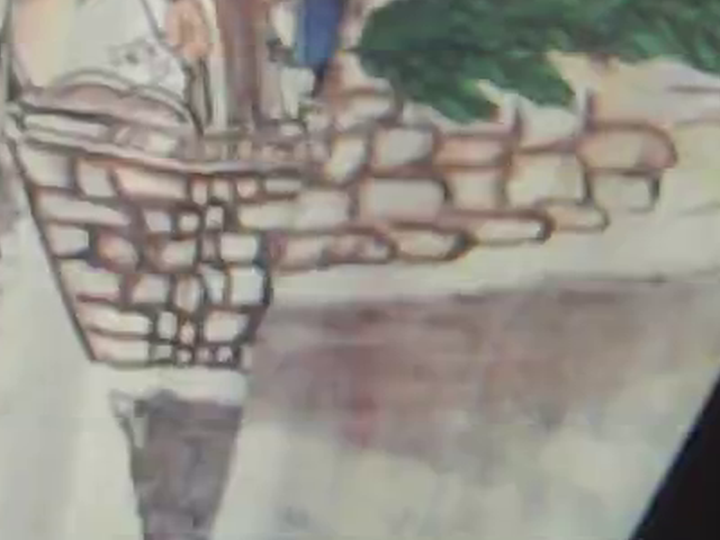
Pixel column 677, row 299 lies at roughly 142 mm from the camera.
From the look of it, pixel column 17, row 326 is 198 mm from the camera.
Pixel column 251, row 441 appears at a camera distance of 163 mm.
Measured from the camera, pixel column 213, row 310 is 172 mm away.
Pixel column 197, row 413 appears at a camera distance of 173 mm.
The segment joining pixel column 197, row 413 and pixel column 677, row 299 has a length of 56 mm.
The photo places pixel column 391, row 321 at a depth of 155 mm.
